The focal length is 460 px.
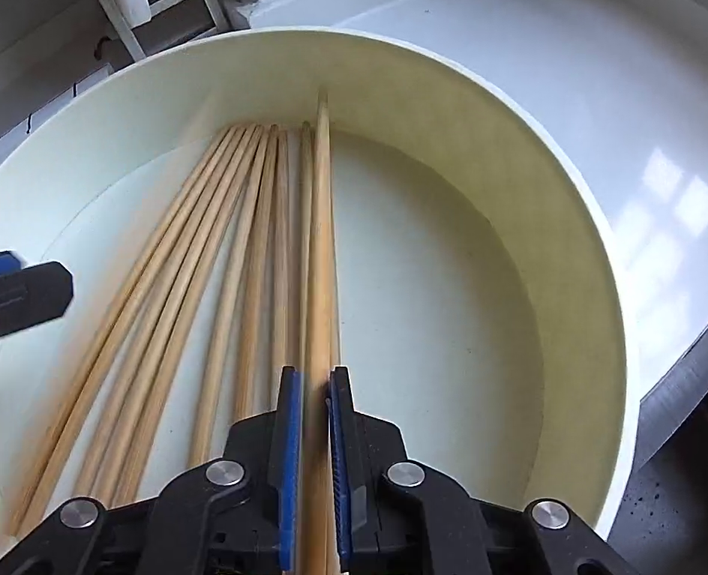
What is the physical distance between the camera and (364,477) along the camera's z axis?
0.081 m

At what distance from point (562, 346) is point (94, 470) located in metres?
0.187

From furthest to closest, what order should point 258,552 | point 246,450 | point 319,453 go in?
point 319,453
point 246,450
point 258,552

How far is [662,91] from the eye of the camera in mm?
252

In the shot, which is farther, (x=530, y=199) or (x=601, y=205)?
(x=601, y=205)

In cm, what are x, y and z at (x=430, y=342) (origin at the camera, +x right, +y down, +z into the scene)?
(2.9, 2.1, 17.3)

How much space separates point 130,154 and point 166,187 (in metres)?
0.033

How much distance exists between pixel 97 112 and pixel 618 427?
25.7 cm

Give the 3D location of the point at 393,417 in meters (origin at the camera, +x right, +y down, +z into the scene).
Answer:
(0.015, 0.047, 0.162)

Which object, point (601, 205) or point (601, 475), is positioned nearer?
point (601, 475)

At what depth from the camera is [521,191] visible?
161 mm

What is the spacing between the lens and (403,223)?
19.8 cm

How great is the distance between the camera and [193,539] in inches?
2.34

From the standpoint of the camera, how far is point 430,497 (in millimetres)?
73

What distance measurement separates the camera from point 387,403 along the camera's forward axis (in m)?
0.164

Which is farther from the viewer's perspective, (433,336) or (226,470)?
(433,336)

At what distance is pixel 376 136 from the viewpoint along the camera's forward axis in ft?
0.710

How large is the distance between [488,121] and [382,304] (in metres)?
0.082

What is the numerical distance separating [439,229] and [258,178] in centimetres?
8.9

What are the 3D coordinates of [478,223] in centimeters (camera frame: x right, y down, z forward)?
(5.4, -2.7, 19.2)

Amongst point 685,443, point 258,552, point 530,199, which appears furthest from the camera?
point 685,443

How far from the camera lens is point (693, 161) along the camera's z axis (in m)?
0.223

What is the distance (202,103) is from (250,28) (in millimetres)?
108
